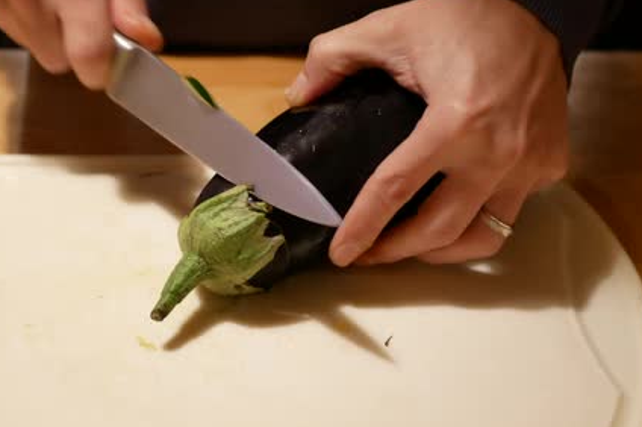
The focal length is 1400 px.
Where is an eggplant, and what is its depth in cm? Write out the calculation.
Pixel: (324, 158)
Opposite edges: (155, 318), (409, 91)
Size in the image = √((409 - 155)² + (318 - 91)²) = 341 px
Physical size ≈ 19.6 cm
Depth = focal length · physical size / size in the image = 1400 · 19.6 / 341 = 80.5 cm
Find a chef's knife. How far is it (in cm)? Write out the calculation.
Pixel: (211, 134)
Opposite edges: (114, 61), (338, 224)
Size in the image = √((338 - 114)² + (224 - 61)²) = 277 px
Physical size ≈ 16.1 cm
Depth = focal length · physical size / size in the image = 1400 · 16.1 / 277 = 81.4 cm
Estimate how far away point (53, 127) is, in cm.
96.8
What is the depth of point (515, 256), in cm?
87.0
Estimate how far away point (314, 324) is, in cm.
82.1
